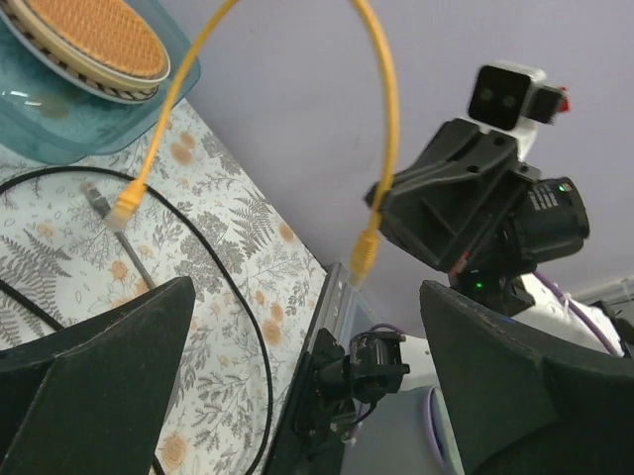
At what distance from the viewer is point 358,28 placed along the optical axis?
1.943ft

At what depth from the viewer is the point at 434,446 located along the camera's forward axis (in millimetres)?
790

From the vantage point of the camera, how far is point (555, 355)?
0.248 feet

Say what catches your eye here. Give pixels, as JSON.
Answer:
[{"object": "plug", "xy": [364, 259]}]

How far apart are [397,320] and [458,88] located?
1.682ft

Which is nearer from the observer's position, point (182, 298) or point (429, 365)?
point (182, 298)

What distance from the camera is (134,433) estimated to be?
101mm

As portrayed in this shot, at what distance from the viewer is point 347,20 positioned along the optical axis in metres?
0.590

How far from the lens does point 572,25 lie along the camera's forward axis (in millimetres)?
523

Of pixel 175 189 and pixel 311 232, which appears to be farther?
pixel 311 232

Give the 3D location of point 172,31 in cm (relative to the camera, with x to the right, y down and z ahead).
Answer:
(-20.3, -31.3, 57.2)

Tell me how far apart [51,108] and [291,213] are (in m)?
0.444

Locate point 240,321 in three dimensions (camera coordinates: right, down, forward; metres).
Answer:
(-0.096, 0.111, 0.538)

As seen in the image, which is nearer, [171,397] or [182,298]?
[182,298]

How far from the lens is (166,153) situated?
0.567 m

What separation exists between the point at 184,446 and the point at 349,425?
28.8 cm

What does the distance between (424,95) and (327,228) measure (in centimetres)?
30.7

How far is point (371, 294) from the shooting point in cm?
87.0
